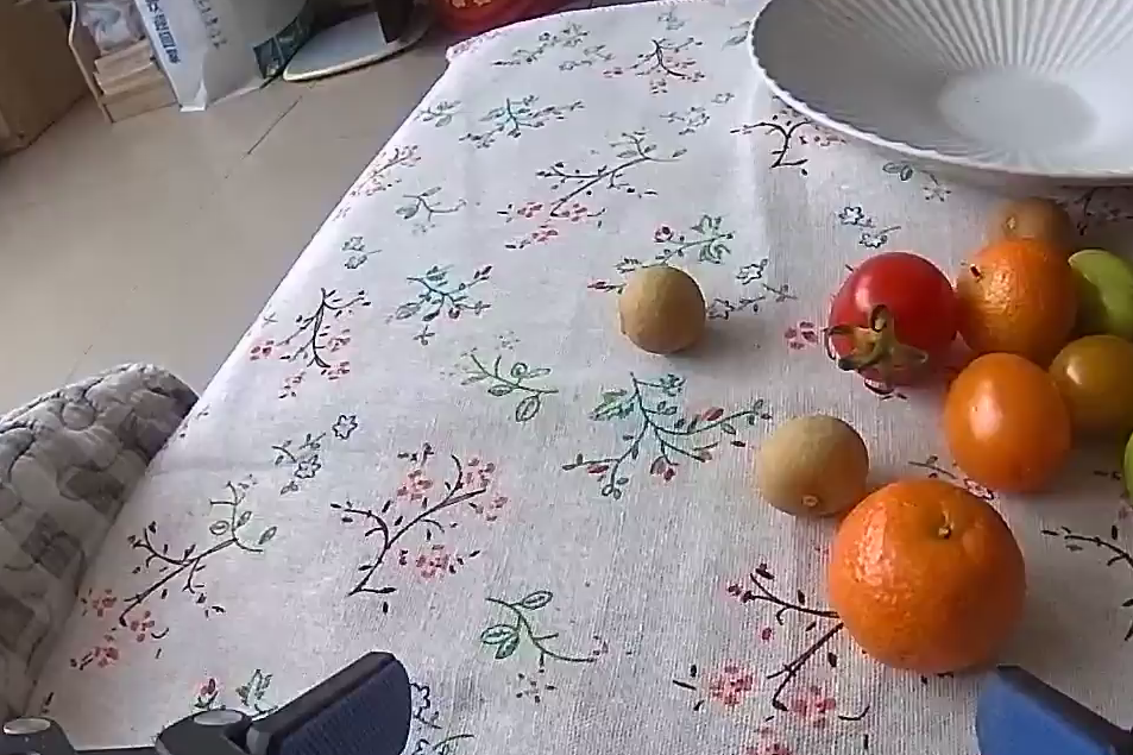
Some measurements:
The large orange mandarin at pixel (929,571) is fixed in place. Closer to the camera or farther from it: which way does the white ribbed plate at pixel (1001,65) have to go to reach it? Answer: closer
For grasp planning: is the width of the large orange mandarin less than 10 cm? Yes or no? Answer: yes
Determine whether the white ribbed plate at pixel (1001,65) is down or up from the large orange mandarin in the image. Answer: up
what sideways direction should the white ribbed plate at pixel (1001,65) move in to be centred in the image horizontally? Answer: left
